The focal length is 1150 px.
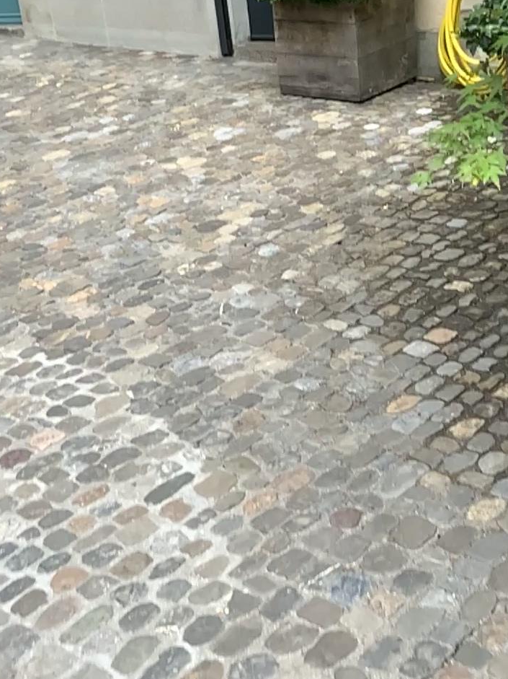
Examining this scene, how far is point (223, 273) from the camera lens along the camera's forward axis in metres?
4.27

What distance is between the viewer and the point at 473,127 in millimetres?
2126

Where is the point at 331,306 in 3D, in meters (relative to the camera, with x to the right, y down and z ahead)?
(0.27, -0.11, 3.91)

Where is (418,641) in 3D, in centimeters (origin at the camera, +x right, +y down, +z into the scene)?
(33, 61, 235)

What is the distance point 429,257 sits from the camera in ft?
13.8

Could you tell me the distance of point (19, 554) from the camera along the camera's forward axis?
9.07 ft

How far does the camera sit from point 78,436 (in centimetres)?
326

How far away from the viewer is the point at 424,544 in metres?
2.64

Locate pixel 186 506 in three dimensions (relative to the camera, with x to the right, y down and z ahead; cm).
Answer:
(-17, 41, 288)

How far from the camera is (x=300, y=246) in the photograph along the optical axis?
4440 mm

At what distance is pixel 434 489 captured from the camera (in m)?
2.84

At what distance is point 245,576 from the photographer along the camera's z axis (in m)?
2.60
